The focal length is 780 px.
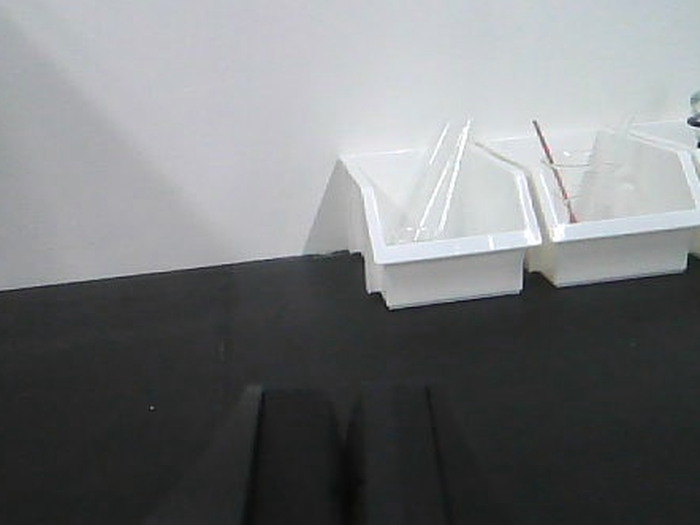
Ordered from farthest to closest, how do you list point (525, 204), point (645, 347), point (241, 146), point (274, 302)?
point (241, 146)
point (274, 302)
point (525, 204)
point (645, 347)

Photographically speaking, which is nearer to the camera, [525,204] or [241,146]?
[525,204]

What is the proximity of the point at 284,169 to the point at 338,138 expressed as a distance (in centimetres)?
7.1

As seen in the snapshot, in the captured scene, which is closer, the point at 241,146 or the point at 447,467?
the point at 447,467

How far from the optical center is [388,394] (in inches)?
4.28

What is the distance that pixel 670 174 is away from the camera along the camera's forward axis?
2.513ft

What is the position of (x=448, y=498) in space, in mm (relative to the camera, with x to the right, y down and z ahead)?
(11, 26, 89)

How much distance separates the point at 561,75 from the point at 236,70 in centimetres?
37.1

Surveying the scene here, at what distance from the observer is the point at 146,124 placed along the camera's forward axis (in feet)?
2.806

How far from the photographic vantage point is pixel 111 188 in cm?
87.1

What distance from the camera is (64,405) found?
1.973 ft

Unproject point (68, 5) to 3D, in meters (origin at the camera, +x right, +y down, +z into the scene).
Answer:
(-0.291, -0.267, 0.808)

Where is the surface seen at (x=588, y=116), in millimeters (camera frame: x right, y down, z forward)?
(281, -173, 925)

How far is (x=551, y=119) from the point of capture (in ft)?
3.016

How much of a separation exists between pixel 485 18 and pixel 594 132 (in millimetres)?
190

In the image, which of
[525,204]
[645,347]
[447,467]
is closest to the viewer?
[447,467]

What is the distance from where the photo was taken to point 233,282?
843mm

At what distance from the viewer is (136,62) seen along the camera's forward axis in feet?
2.737

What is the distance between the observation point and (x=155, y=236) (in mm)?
895

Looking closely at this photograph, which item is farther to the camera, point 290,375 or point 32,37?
point 32,37

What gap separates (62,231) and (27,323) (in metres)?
0.140

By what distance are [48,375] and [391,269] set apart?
1.007 ft

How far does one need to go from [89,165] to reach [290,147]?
22.2 cm
